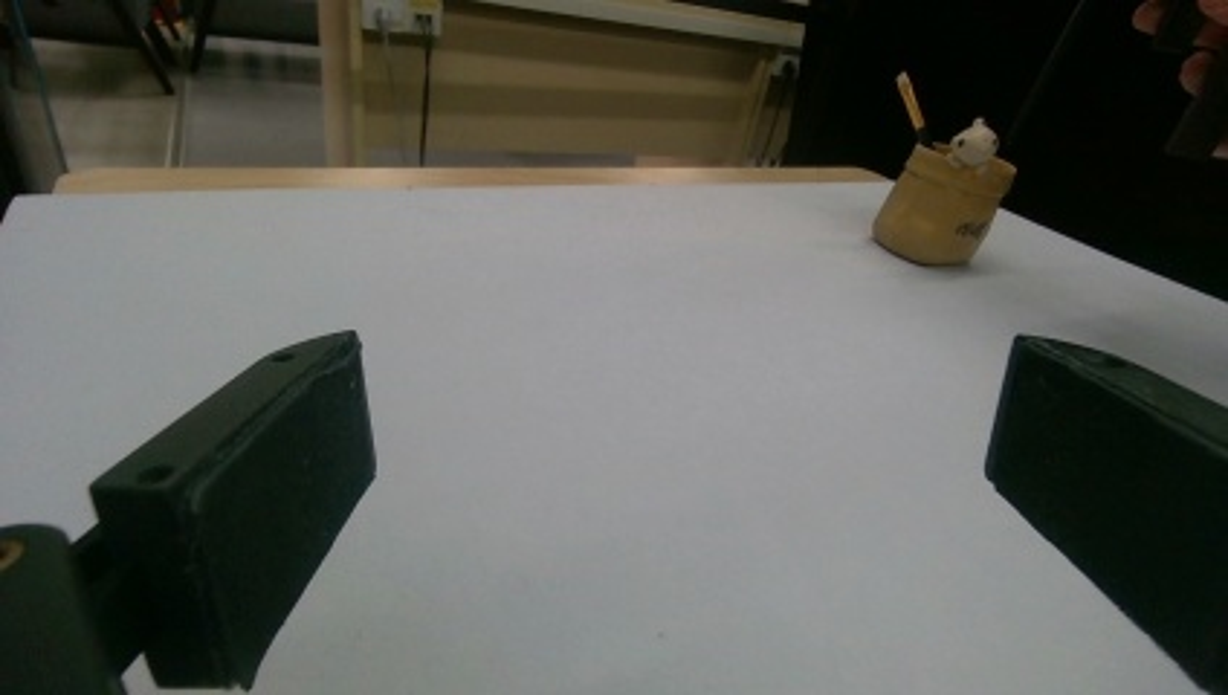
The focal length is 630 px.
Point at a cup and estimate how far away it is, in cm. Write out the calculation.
Location: (939, 218)
Endpoints: (915, 259), (961, 166)
Size in pixels = √((961 - 915)² + (259 - 166)²) = 104 px
Real size ≈ 7.0 cm
Depth = focal length × real size / size in pixels = 630 × 7.0 / 104 = 42.4 cm
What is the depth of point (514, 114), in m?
1.65
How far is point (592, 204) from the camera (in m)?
0.46
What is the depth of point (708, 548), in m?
0.21
